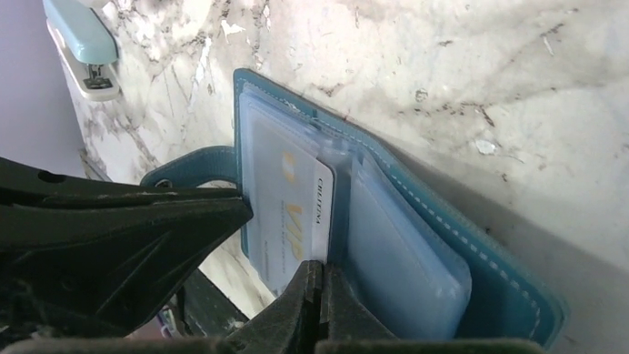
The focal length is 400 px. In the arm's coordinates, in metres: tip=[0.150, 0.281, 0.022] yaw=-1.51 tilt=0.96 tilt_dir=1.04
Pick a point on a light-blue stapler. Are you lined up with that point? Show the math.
Light-blue stapler: pixel (83, 40)
Spot straight below the gripper: (349, 260)
Error right in the image ≈ -0.268 m
Error up in the image ≈ 0.089 m
Image right, in the arm's axes = (cos(yaw), sin(yaw)) = (cos(-1.51), sin(-1.51)) = (0.061, -0.998)
Image up, in the arm's axes = (-sin(yaw), cos(yaw)) = (0.998, 0.061)
Move = error right × image right + error up × image up = -0.268 × (0.061, -0.998) + 0.089 × (0.998, 0.061) = (0.072, 0.273) m
New position = tip + move = (0.150, 0.281) + (0.072, 0.273) = (0.222, 0.554) m
Distance to move = √(0.072² + 0.273²) = 0.282 m
Lined up (within 0.02 m)? 0.282 ≥ 0.02, so no
